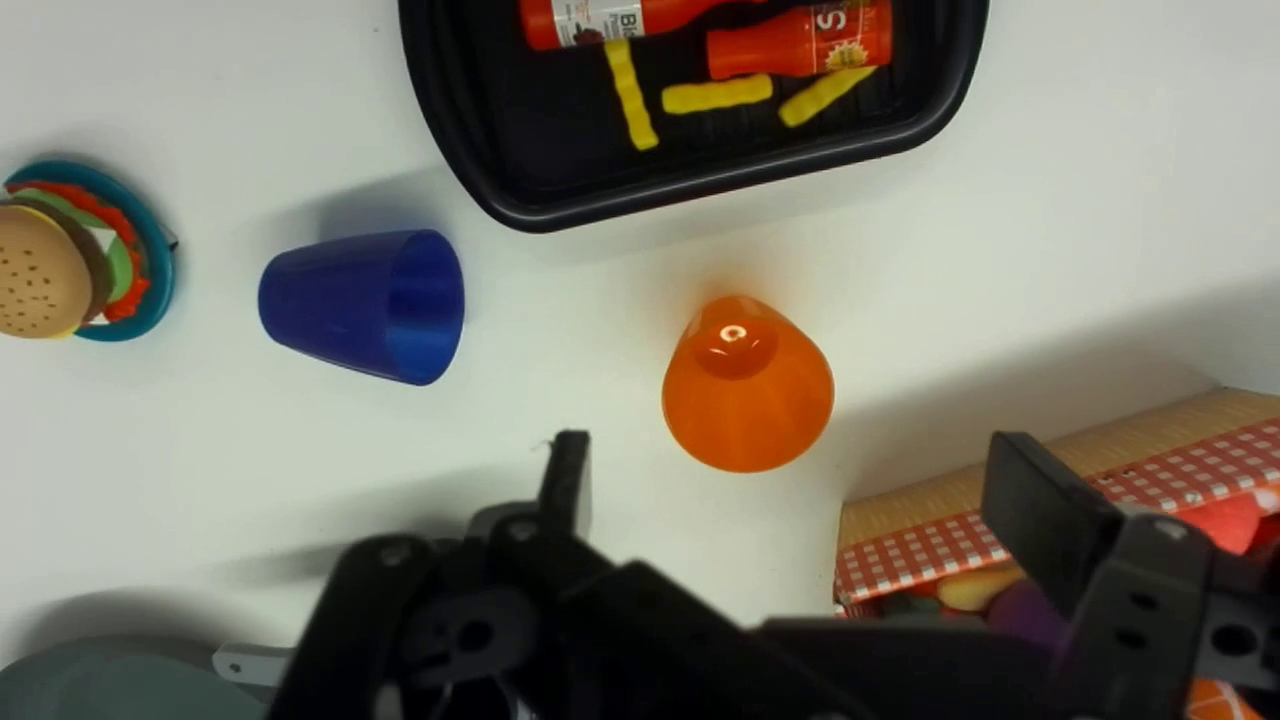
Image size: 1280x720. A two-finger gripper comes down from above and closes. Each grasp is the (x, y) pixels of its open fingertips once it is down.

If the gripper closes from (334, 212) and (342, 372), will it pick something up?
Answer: Yes

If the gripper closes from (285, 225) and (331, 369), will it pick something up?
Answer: Yes

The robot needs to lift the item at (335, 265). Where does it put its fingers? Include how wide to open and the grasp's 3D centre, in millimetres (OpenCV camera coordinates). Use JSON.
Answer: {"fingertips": [[337, 368], [381, 212]], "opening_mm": 88, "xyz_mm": [-140, -33, 362]}

